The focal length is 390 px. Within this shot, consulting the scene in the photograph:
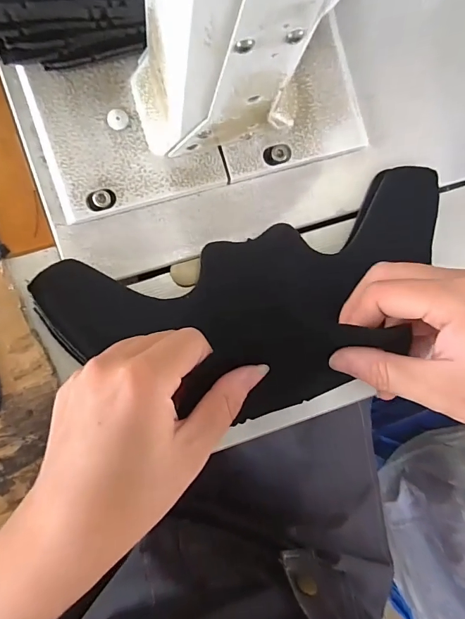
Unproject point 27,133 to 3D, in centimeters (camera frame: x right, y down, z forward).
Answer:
(-12.2, -10.5, 23.3)

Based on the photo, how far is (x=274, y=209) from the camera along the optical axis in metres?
0.257

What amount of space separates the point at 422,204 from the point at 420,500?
0.418 meters

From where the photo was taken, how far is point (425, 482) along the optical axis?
475mm

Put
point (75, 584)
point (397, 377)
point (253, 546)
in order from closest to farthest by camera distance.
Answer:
point (75, 584) < point (397, 377) < point (253, 546)

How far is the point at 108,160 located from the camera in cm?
23.2

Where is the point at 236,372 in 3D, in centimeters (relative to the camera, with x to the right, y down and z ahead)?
(0.2, 3.2, 20.1)

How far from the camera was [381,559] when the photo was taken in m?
0.406

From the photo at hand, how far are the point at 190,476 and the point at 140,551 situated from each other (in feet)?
0.750

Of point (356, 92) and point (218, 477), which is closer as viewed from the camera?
point (356, 92)

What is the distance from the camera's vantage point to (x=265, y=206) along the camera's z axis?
0.842 ft

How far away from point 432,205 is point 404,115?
69 mm

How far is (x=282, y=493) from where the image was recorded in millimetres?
376

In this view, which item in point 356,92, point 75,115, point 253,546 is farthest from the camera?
point 253,546

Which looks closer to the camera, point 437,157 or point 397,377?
point 397,377

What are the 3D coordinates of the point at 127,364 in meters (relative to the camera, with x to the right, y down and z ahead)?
(-0.045, 0.023, 0.167)

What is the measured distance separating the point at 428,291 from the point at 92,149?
0.200 metres

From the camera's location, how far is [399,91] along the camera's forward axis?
0.268 metres

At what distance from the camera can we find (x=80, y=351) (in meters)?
0.225

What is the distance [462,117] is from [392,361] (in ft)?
0.658

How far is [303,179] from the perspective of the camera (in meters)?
0.260

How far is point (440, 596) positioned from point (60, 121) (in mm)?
619

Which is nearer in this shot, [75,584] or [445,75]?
[75,584]
